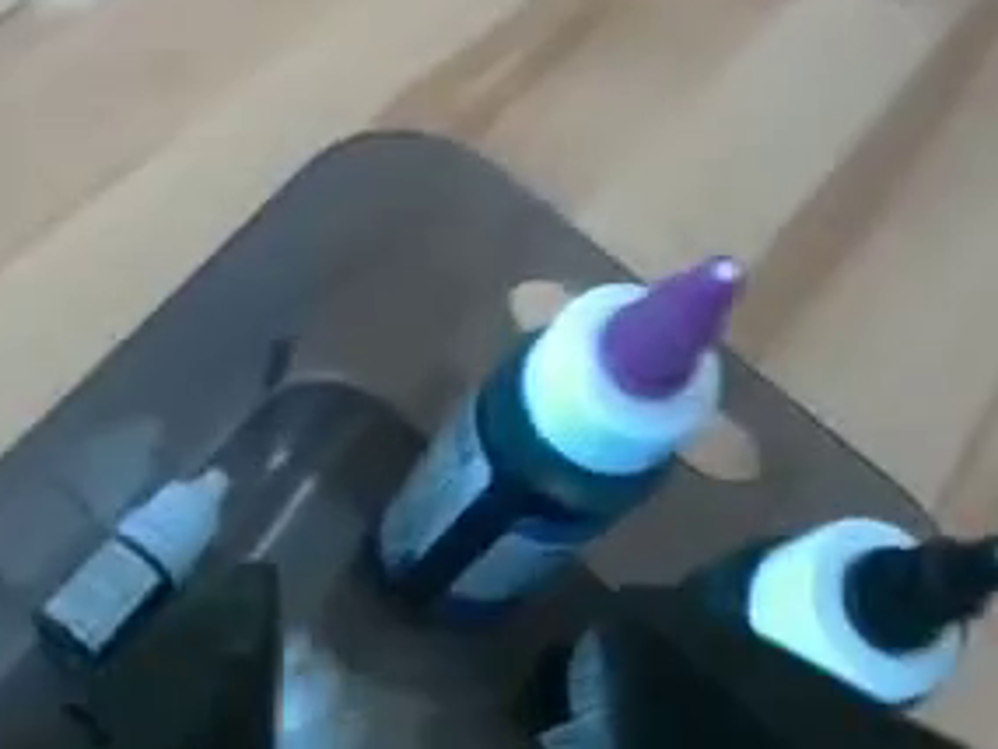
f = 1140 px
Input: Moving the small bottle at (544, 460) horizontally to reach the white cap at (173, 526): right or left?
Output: left
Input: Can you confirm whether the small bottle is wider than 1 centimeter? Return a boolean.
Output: True
